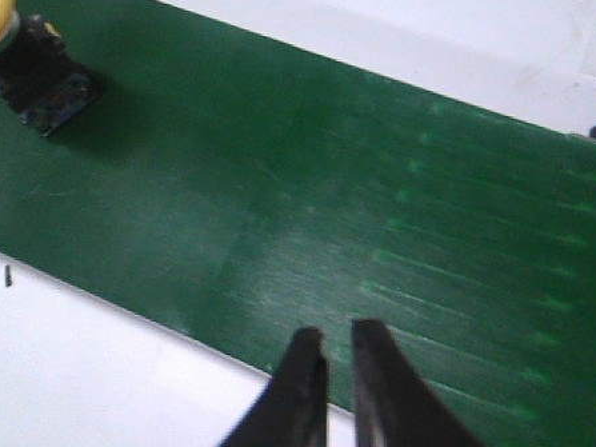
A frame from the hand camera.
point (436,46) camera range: 389 millimeters
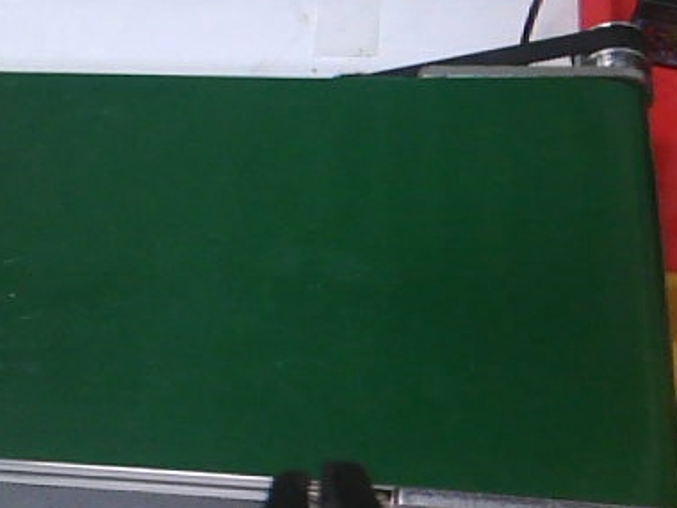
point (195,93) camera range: 319 millimeters
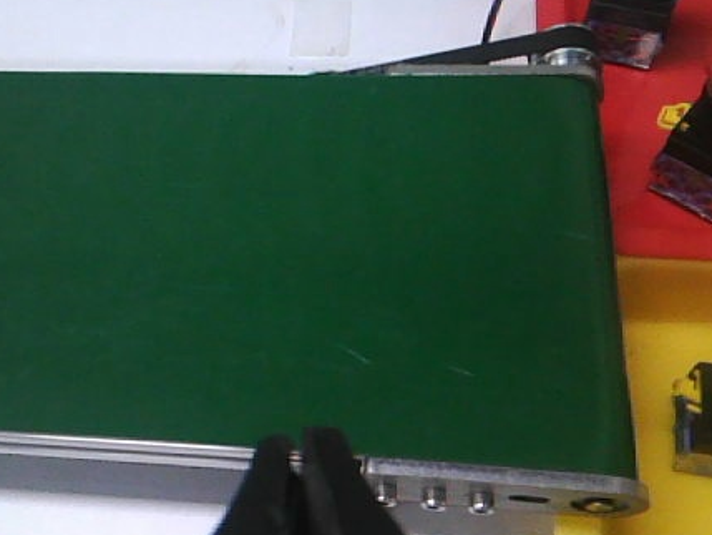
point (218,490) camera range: 302 millimeters
